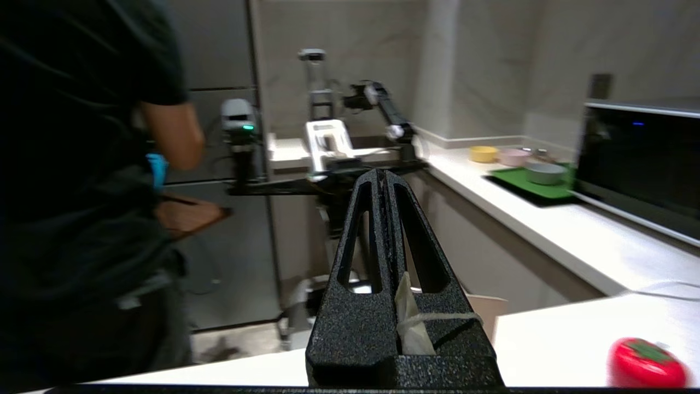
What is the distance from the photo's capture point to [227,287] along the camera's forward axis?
1.696m

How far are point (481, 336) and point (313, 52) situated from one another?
1450 mm

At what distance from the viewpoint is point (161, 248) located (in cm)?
64.0

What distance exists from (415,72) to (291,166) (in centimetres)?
86.0

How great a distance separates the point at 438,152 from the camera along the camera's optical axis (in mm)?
1574

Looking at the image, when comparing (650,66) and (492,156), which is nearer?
(650,66)

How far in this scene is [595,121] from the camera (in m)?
0.876

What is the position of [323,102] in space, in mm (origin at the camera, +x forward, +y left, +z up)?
(1365, 103, 382)

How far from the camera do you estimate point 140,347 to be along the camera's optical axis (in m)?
0.621

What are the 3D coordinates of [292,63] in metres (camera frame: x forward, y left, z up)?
(1.903, 0.307, 0.742)

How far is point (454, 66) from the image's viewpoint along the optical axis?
1.488 metres

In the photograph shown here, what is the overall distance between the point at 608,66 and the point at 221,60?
1388 millimetres

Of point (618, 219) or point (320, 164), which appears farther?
point (320, 164)

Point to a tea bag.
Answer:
(408, 318)

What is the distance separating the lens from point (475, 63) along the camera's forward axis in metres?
1.502

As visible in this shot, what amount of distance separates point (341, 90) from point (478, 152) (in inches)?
36.15

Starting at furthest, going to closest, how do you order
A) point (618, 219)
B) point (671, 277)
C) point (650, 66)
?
1. point (650, 66)
2. point (618, 219)
3. point (671, 277)

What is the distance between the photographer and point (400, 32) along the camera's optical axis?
1945 millimetres
